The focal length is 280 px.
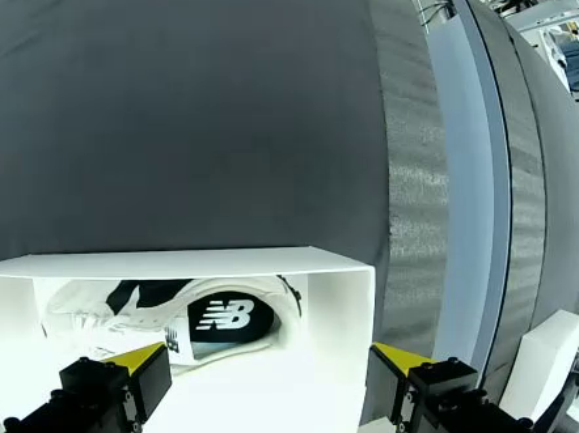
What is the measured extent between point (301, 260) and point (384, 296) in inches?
7.81

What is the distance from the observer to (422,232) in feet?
1.250

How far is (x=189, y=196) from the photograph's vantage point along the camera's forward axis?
0.295 metres

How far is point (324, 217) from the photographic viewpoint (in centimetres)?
33.7

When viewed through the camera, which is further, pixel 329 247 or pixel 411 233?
pixel 411 233

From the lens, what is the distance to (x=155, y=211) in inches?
11.21

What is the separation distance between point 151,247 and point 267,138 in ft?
0.609

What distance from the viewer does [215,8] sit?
11.76 inches

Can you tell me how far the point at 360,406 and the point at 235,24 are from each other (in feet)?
1.528

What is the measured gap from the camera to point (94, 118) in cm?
26.2

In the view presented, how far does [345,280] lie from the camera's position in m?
0.236

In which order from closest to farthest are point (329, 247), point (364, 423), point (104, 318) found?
point (104, 318) → point (329, 247) → point (364, 423)

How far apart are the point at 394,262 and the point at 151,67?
1.365 ft

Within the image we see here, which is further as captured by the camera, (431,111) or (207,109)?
(431,111)

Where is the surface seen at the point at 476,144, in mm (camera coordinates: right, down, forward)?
(441, -180, 532)

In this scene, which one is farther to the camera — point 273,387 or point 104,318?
point 273,387

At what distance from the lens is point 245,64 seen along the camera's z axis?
0.311m

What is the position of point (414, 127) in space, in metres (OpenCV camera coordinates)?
(0.192, -0.139, 0.379)

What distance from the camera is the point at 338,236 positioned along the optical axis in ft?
1.122

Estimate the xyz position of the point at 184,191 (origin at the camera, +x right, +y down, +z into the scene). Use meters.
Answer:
(-0.117, -0.029, 0.294)

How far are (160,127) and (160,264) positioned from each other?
0.171 m

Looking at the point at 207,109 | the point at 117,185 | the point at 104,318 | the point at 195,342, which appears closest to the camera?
the point at 104,318

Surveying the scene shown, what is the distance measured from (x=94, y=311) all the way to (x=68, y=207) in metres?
0.140
